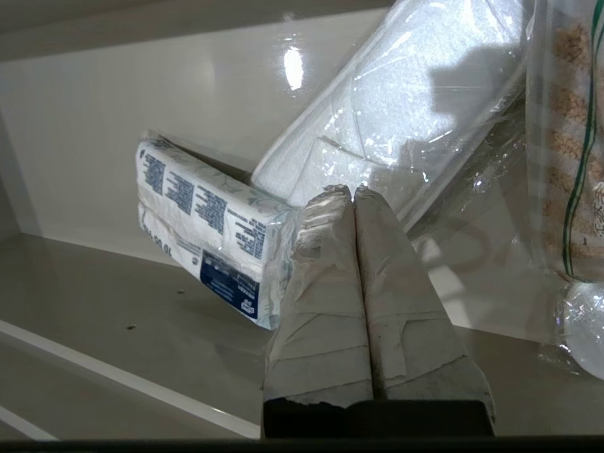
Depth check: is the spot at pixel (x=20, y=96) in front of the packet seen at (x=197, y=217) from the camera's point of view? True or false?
false
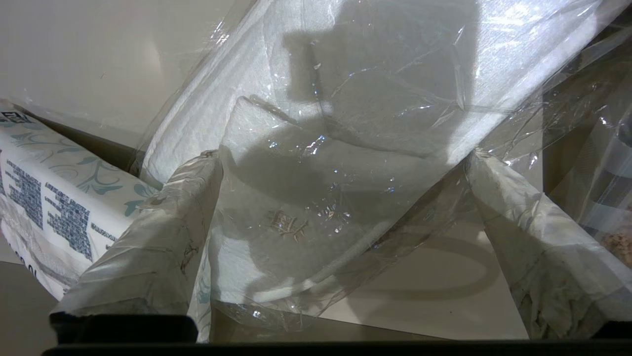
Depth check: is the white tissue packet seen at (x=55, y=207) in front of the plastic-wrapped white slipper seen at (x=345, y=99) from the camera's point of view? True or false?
false
